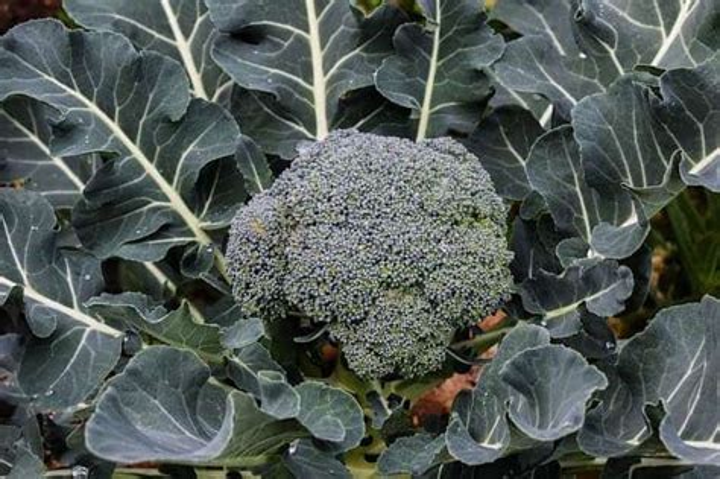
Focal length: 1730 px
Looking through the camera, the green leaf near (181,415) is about 91 cm away.
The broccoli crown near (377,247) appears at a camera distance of 100 cm.
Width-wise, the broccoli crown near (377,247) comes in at 16 cm.
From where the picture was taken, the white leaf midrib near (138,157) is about 108 cm away.
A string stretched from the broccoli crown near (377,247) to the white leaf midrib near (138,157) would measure 18 cm.
